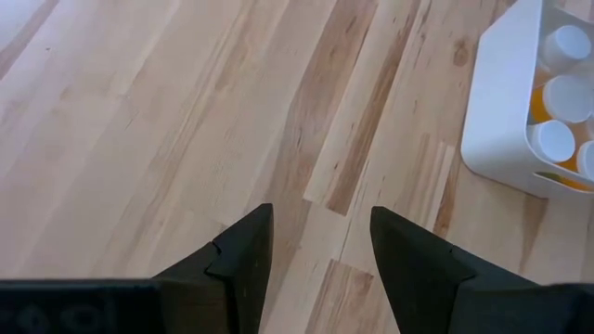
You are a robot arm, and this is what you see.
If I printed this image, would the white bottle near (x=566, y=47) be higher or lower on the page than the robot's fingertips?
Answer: higher
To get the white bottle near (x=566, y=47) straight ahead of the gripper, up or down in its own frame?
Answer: up
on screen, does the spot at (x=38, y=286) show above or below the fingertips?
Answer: below
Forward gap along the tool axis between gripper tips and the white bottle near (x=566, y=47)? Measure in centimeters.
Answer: approximately 19.4 cm
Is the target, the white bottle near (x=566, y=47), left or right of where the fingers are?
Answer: right
